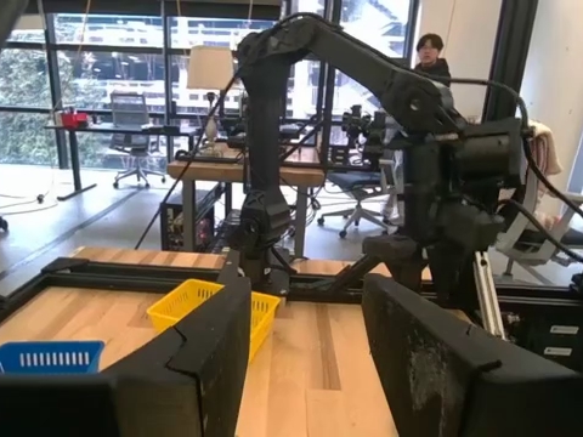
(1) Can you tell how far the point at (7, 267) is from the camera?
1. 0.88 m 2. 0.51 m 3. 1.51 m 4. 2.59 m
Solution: 4
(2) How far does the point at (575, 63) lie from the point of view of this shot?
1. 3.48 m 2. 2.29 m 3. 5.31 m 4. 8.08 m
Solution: 1
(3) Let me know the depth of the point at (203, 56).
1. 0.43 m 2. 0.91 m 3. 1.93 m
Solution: 3
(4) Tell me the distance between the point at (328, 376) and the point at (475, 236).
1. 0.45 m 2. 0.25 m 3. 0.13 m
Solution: 2
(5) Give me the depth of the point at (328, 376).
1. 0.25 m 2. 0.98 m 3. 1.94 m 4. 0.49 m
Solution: 4
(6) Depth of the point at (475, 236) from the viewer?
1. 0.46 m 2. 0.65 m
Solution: 1
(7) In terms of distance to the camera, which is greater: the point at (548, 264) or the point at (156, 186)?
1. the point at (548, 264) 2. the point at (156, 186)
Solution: 2
